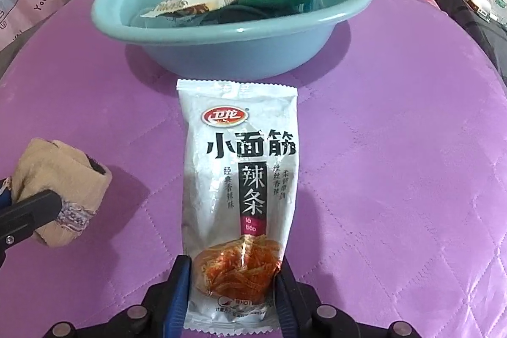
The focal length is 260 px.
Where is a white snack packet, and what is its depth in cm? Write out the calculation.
Pixel: (240, 181)
Endpoints: (182, 207), (294, 204)
Apparent size = sqrt((294 - 182)^2 + (207 - 204)^2) = 112 px
Actual size ≈ 5.0 cm
Depth = focal length * actual size / apparent size = 260 * 5.0 / 112 = 11.6 cm
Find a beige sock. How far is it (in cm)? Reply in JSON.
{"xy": [54, 166], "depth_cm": 11.3}
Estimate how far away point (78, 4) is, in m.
0.327
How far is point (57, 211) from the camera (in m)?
0.117
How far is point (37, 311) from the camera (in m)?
0.186
